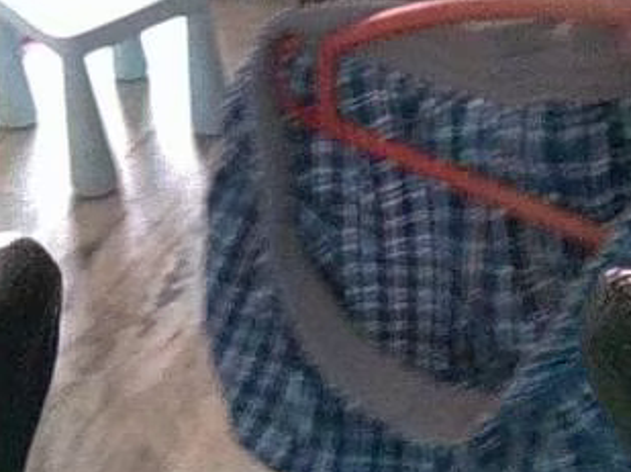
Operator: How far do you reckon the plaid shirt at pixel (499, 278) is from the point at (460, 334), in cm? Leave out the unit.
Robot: 3.1
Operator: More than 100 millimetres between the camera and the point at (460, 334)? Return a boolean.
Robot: True
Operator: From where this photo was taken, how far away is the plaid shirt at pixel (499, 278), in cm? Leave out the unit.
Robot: 29.8
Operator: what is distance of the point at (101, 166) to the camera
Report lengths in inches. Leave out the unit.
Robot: 44.5
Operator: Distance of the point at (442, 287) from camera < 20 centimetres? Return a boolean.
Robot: False
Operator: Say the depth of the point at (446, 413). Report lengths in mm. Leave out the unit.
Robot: 327
